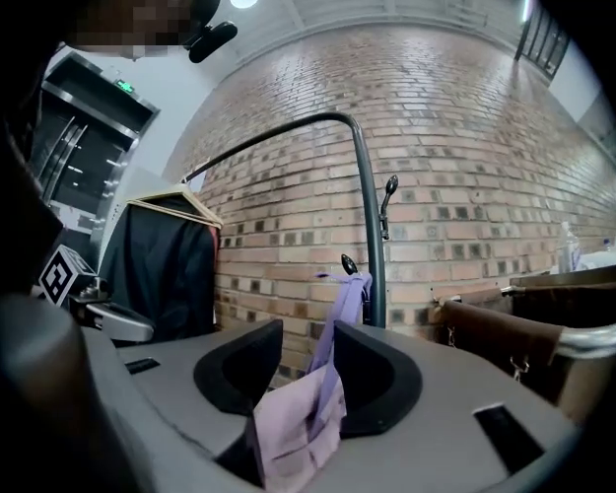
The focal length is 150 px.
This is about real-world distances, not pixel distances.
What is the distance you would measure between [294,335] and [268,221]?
455 millimetres

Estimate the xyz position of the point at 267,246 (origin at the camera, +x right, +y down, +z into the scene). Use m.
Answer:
(-0.162, -0.002, 0.586)

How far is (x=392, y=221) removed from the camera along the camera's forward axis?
0.442m

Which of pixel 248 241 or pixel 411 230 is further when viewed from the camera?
pixel 248 241

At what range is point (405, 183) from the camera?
44.6 cm

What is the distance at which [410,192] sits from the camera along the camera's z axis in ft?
1.430

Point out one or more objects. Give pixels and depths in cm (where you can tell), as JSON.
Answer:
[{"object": "dark garment", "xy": [161, 271]}, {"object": "pole", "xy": [367, 191], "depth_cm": 24.8}, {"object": "backpack", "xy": [291, 438]}, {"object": "hook", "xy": [346, 263], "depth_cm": 23.8}]

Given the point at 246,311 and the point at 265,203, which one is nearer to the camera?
the point at 246,311

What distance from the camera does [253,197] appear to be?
2.196ft

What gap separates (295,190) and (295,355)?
0.634 metres

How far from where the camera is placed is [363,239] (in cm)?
46.5

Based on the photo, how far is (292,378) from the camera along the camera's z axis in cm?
45.1

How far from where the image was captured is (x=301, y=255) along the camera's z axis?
52.8cm

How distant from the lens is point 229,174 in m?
0.793

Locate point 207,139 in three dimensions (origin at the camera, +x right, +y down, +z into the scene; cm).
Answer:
(-97.3, -103.4, 109.8)

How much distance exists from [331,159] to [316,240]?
0.350 metres

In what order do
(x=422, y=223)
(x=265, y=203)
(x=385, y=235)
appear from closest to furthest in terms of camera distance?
1. (x=385, y=235)
2. (x=422, y=223)
3. (x=265, y=203)

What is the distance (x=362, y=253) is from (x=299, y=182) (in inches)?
15.04
